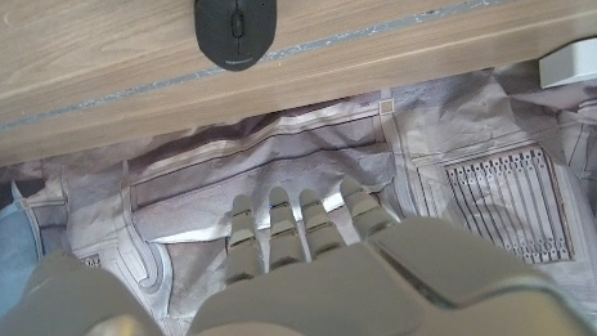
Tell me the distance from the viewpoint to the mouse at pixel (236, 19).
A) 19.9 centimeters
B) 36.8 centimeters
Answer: A
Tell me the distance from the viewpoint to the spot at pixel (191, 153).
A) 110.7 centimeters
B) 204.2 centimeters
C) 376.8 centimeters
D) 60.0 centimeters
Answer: D
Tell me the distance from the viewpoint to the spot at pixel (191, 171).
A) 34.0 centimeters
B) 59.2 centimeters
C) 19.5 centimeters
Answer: B
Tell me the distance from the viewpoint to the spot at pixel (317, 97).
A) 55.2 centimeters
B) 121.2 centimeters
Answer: A
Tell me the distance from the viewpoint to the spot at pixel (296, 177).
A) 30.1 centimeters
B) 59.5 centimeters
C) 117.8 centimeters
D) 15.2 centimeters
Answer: B
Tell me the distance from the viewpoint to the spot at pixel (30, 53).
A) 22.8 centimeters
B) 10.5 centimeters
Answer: A
